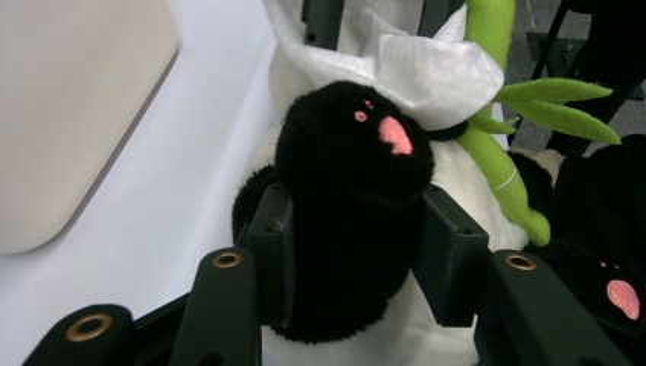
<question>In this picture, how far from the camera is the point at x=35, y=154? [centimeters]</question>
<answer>~20.2 cm.</answer>
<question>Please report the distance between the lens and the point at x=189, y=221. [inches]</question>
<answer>~9.6 in.</answer>
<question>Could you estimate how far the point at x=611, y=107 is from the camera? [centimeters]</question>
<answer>~43.4 cm.</answer>
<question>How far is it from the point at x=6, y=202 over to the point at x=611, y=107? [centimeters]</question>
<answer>~62.7 cm.</answer>
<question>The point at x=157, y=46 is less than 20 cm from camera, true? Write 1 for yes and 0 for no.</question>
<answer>0</answer>
